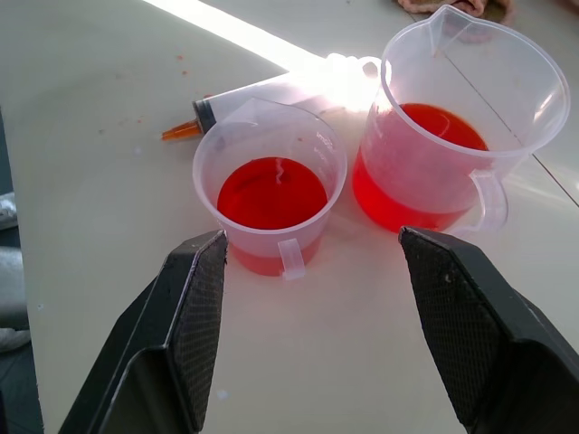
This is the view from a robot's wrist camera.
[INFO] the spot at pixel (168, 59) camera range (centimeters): 32
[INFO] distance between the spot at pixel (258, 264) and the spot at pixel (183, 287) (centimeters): 16
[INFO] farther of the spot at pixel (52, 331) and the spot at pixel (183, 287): spot at pixel (52, 331)
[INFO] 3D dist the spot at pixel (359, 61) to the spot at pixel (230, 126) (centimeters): 19
